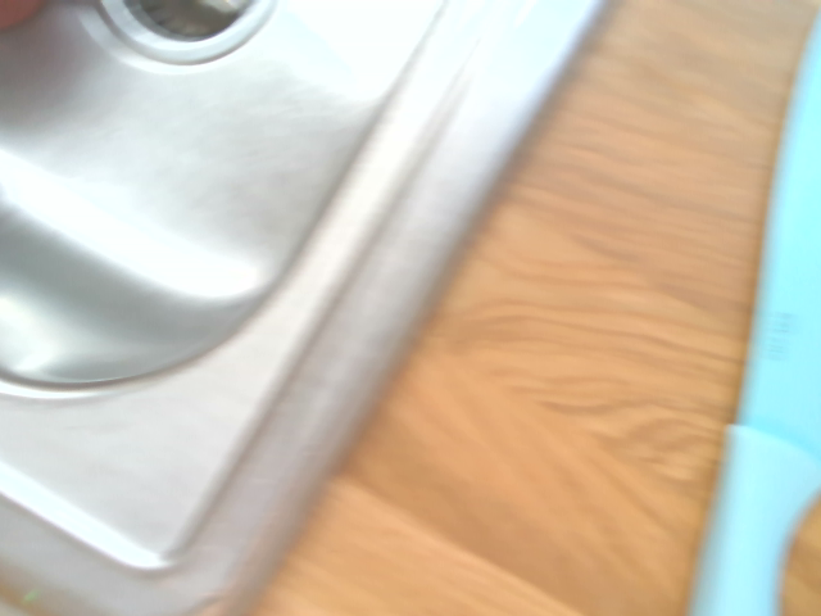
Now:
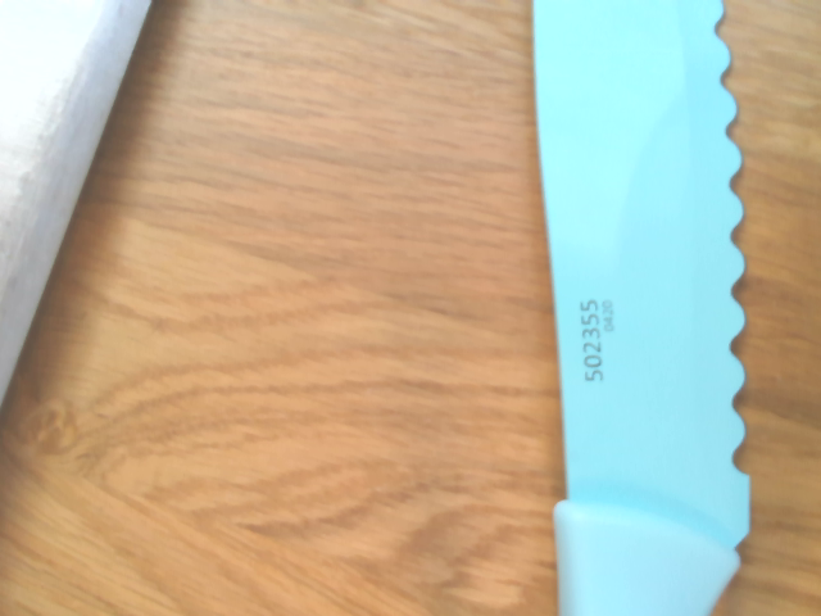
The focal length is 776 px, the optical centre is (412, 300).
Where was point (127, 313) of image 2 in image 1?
[495, 263]
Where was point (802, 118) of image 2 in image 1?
out of view
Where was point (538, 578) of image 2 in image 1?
[703, 467]
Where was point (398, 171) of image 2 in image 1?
[677, 209]
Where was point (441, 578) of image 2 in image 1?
[647, 455]
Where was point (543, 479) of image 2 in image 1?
[720, 411]
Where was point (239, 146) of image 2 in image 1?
[583, 175]
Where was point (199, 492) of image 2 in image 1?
[517, 376]
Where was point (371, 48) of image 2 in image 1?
[678, 129]
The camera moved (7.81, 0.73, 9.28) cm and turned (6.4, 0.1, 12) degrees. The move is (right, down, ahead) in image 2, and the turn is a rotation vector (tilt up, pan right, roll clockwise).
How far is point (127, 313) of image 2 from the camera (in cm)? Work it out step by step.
Match in image 1: (495, 263)
Lens distortion: small
With the camera's turn undone = (495, 263) rotated by (-6.4, -0.1, -12) degrees = (493, 333)
Shift in x = 493 - 127 = 366 px
Pixels from centre = 493 - 412 = 81 px
Depth = (focal length · move right - pixels from centre · move ahead) / shift = (776 · 7.81 - 81 · 9.28) / 366 = (6060.56 - 751.68) / 366 = 5308.88 / 366 = 14.5 cm
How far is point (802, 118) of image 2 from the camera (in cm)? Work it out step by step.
Match in image 1: out of view, so can't triangulate
Estimated depth ≈ 14.8 cm
